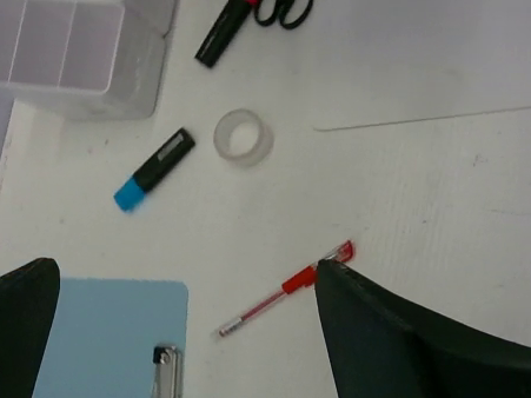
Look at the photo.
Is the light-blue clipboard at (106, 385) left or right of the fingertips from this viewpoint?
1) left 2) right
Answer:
1) left
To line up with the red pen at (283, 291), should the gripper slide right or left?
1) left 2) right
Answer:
2) right
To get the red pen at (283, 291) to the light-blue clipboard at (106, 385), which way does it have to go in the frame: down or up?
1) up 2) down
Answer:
2) down
